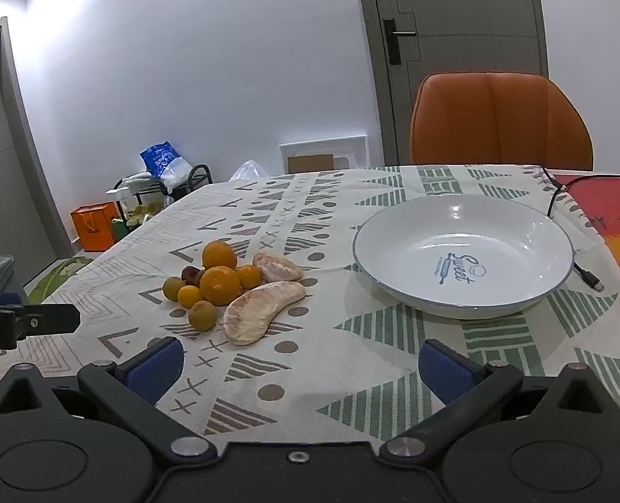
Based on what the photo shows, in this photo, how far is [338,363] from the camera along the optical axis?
0.258 m

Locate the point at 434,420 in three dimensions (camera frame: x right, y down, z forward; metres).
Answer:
(0.025, 0.033, 0.064)

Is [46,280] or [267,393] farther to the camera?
[46,280]

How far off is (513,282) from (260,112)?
1776 millimetres

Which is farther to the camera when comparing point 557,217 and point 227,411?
point 557,217

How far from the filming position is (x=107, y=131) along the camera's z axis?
2085mm

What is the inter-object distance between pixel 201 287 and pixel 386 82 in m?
1.594

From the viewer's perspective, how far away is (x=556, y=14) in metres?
1.076

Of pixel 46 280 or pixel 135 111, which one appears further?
pixel 46 280

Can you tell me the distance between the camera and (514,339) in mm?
243

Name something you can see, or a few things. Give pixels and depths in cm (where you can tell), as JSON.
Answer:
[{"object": "black cable", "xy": [585, 272]}, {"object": "empty white bowl", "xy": [461, 254], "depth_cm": 34.9}]

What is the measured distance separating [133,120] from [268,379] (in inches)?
88.56

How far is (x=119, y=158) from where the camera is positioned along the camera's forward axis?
2.162m

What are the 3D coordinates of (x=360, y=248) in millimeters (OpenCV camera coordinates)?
(45, -3, 333)

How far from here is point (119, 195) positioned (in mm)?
2015

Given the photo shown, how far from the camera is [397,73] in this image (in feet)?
5.177

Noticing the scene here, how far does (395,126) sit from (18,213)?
2619mm

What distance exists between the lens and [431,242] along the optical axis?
0.376 meters
